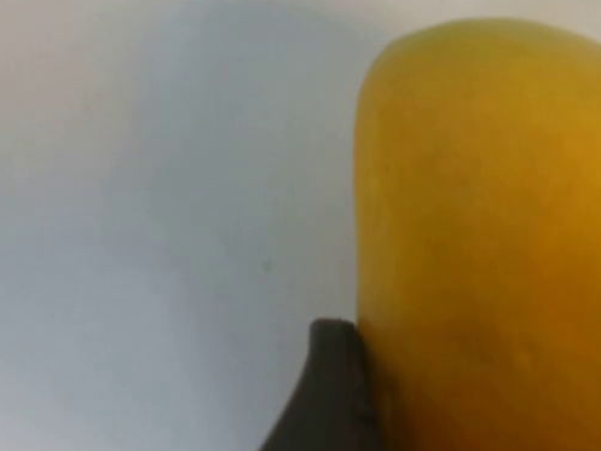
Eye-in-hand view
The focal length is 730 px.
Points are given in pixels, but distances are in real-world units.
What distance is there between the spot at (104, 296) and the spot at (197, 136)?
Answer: 39 millimetres
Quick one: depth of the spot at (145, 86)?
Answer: 149 millimetres
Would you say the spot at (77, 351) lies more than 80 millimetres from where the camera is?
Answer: yep
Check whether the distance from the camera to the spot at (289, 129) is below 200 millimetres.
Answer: yep
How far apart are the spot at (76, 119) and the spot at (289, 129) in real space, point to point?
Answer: 44 millimetres
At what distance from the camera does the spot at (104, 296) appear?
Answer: 151 millimetres
